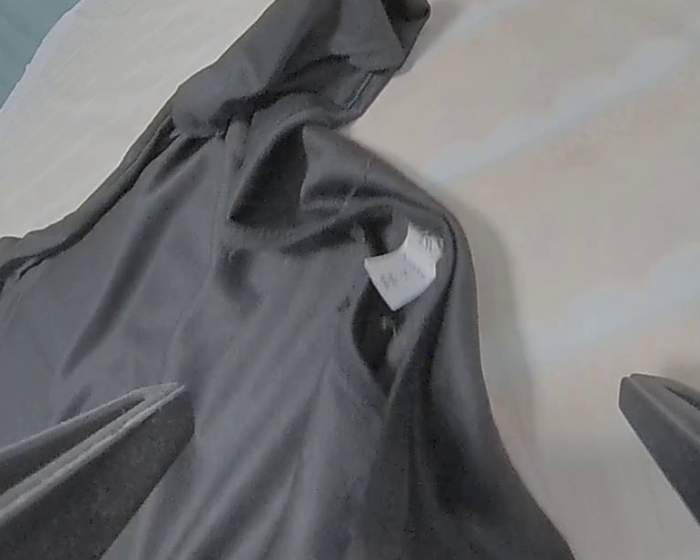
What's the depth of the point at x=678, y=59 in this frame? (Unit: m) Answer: Approximately 0.133 m
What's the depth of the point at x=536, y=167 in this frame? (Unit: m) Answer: Approximately 0.156 m
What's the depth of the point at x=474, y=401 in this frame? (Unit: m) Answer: Approximately 0.135 m
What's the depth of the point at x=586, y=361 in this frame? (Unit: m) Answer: Approximately 0.127 m
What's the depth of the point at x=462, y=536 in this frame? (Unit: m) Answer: Approximately 0.123 m
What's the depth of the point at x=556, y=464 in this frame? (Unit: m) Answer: Approximately 0.122 m
